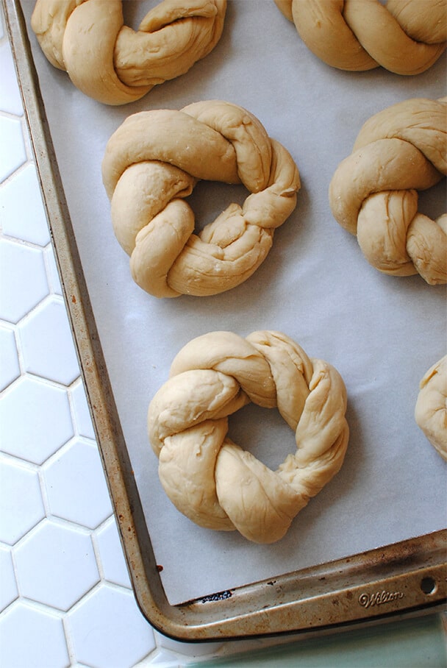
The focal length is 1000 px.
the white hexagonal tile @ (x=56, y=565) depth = 61.2 cm
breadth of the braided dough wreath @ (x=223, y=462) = 11.4 cm
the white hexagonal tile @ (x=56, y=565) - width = 5.2 cm
